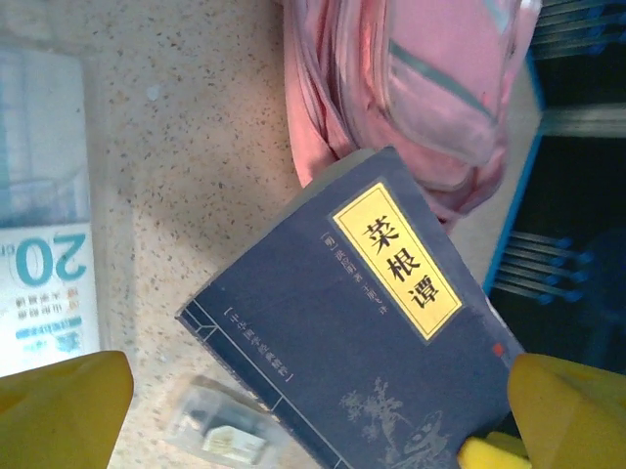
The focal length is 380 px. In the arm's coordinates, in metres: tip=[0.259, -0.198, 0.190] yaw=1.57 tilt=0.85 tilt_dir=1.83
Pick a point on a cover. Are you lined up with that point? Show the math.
Cover: pixel (372, 322)
Going straight down, the gripper lands at: (88, 237)
Error right in the picture: about 0.089 m
Error up in the picture: about -0.040 m
Picture right, in the arm's axes = (cos(yaw), sin(yaw)) = (cos(1.57), sin(1.57)) = (0.001, 1.000)
Picture up, in the arm's axes = (-sin(yaw), cos(yaw)) = (-1.000, 0.001)
Move = error right * picture right + error up * picture up = 0.089 * (0.001, 1.000) + (-0.040) * (-1.000, 0.001) = (0.040, 0.089) m
Goal = tip + move = (0.259, -0.198) + (0.040, 0.089) = (0.299, -0.109) m
Distance to move = sqrt(0.040^2 + 0.089^2) = 0.098 m
Lined up (within 0.02 m)? 0.098 >= 0.02, so no
